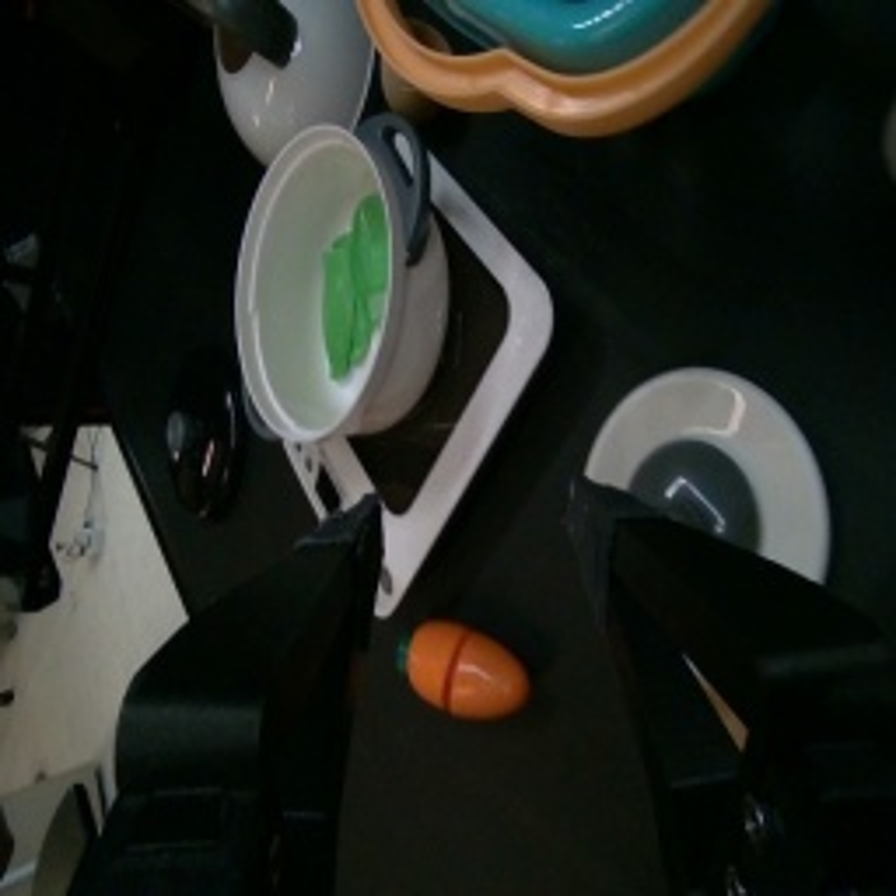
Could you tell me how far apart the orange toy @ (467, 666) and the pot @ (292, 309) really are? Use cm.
17.9

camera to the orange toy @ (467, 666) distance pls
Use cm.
27.5

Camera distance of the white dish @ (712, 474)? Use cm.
23.0

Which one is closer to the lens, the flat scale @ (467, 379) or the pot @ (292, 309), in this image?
flat scale

